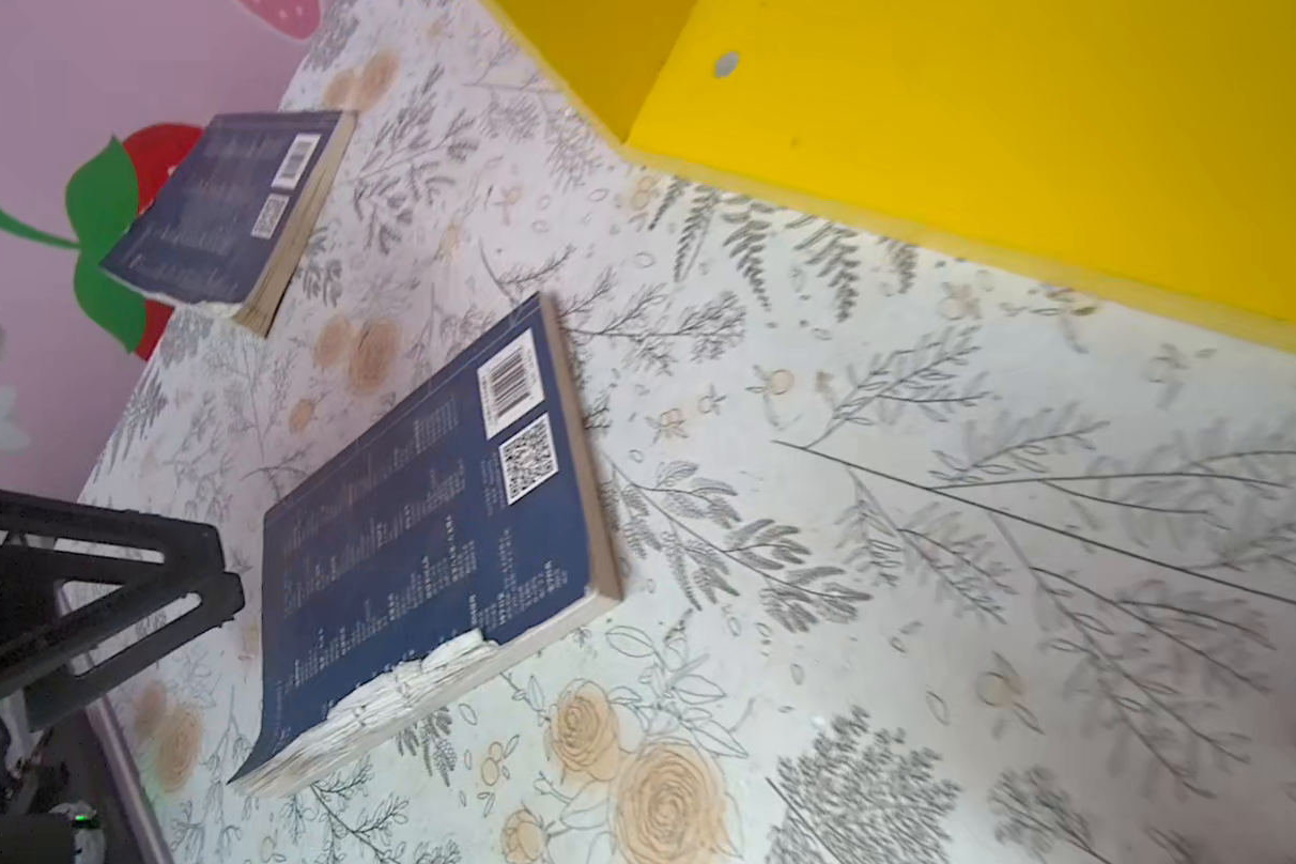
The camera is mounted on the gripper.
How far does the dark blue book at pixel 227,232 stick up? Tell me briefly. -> It's 0.8in tall.
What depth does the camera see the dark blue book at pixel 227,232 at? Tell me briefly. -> About 17.2in from the camera.
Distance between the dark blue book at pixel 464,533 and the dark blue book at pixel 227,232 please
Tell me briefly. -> Around 12.5in.
